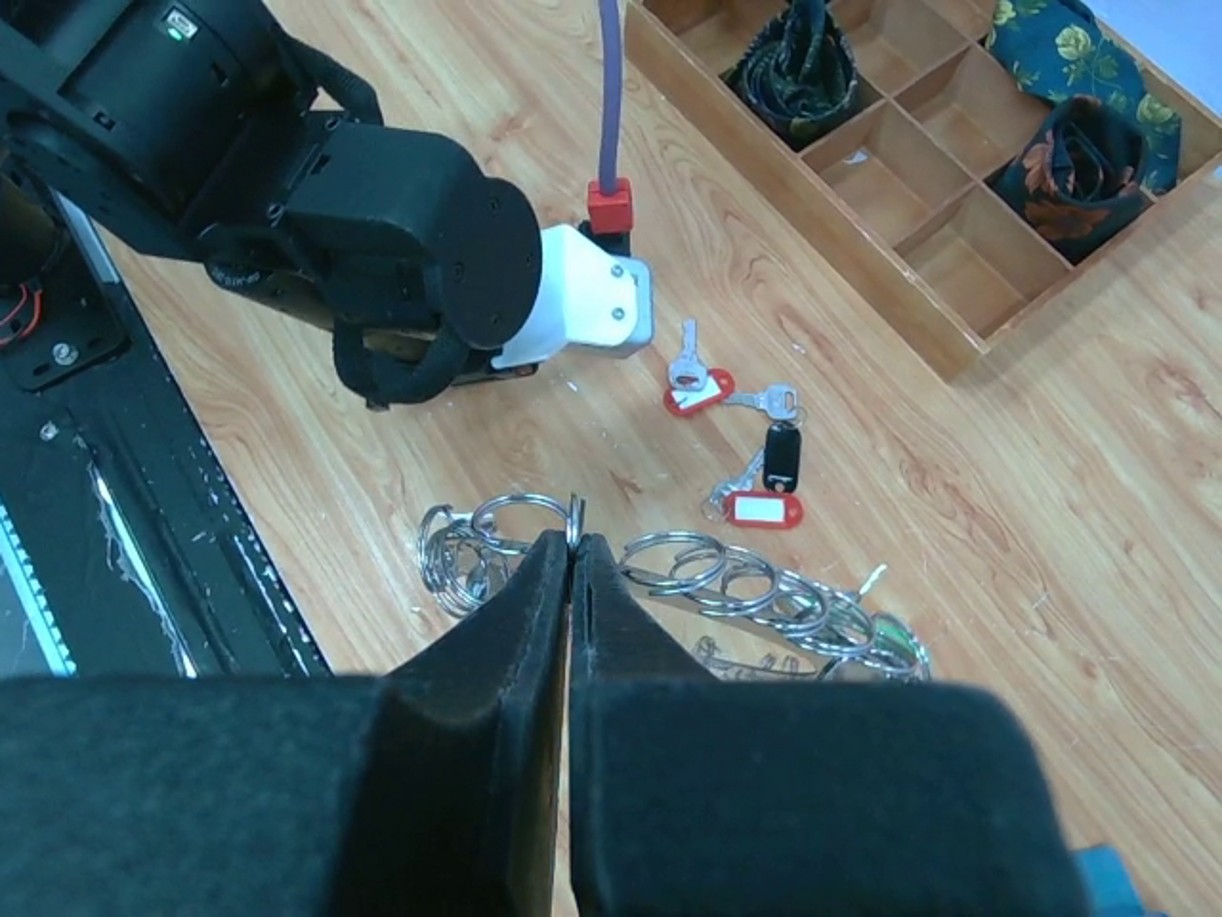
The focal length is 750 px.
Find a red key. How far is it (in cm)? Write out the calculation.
Location: (680, 402)
Opposite edges: (666, 409), (732, 378)
Span in the image = √((732 − 666)² + (409 − 378)²) = 73 px
Physical span ≈ 4.8 cm
Depth = focal length × physical span / span in the image = 750 × 4.8 / 73 = 49.3 cm
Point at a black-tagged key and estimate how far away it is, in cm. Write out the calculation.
Location: (783, 447)
Opposite edges: (782, 421), (782, 491)
Span in the image = 491 − 421 = 70 px
Physical span ≈ 4.5 cm
Depth = focal length × physical span / span in the image = 750 × 4.5 / 70 = 48.2 cm
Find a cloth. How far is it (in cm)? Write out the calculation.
Location: (795, 77)
Opposite edges: (764, 119), (842, 35)
Span in the image = √((842 − 764)² + (119 − 35)²) = 115 px
Physical span ≈ 7.6 cm
Depth = focal length × physical span / span in the image = 750 × 7.6 / 115 = 49.6 cm
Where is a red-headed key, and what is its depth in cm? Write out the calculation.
Location: (749, 507)
Opposite edges: (726, 510), (802, 510)
Span in the image = 802 − 726 = 76 px
Physical span ≈ 4.7 cm
Depth = focal length × physical span / span in the image = 750 × 4.7 / 76 = 46.4 cm
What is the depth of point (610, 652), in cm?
8.6
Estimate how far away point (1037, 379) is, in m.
0.492
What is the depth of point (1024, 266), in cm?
49.0
